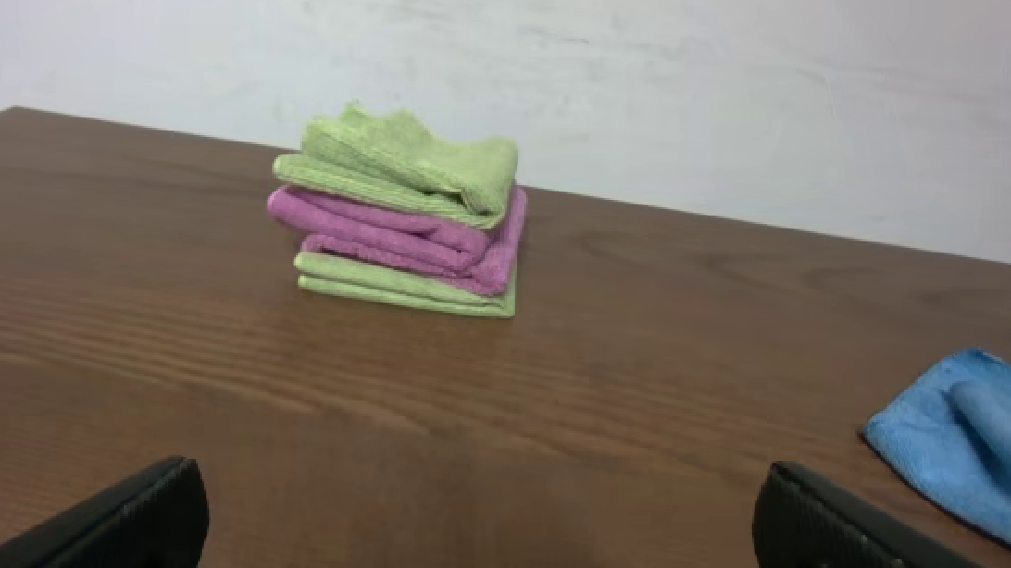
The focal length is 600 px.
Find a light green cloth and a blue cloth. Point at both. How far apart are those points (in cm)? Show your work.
Light green cloth: at (373, 158), depth: about 38.8 cm
Blue cloth: at (965, 433), depth: about 37.3 cm
Gap across the image: about 41.3 cm
Depth gap = 38.8 - 37.3 = 1.5 cm
Distance = sqrt(gap across the image^2 + depth gap^2) = sqrt(41.3^2 + 1.5^2) = 41.3 cm
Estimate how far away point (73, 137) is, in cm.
60.7
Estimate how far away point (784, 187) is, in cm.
62.5
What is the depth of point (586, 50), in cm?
59.7
